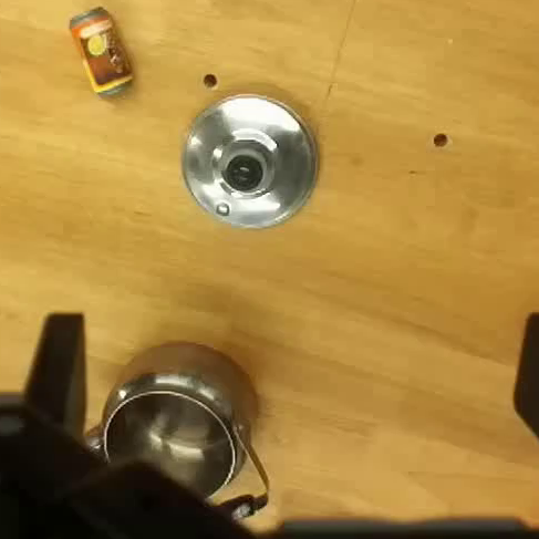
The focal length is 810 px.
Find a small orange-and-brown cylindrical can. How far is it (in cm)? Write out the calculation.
Location: (94, 24)
Edges: (86, 11), (119, 93)
Span in pixels = sqrt((119 - 86)**2 + (93 - 11)**2) = 88 px
Actual span ~ 5.8 cm
Distance = focal length * actual span / span in pixels = 810 * 5.8 / 88 = 53.4 cm
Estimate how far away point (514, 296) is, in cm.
56.7
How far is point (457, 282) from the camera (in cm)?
57.3
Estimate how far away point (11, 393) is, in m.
0.695
